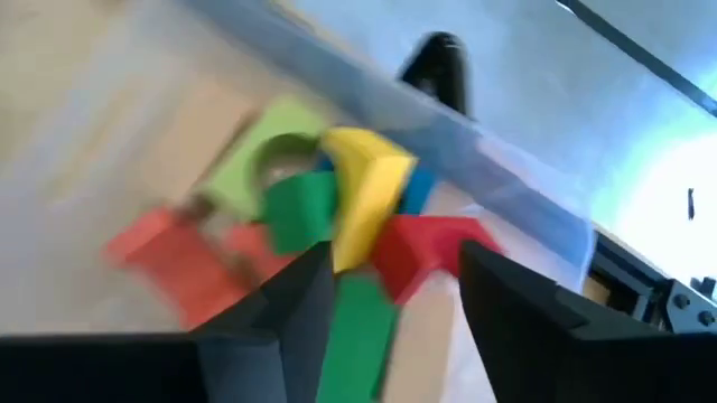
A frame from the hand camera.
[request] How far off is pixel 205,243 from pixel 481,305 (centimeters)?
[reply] approx. 12.6 centimetres
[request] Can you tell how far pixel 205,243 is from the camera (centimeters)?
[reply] approx. 16.6 centimetres
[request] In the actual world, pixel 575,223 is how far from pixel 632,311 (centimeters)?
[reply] approx. 6.6 centimetres
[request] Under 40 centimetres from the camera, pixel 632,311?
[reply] yes
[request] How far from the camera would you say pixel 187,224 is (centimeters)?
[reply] approx. 16.6 centimetres
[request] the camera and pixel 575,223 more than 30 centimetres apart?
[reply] no
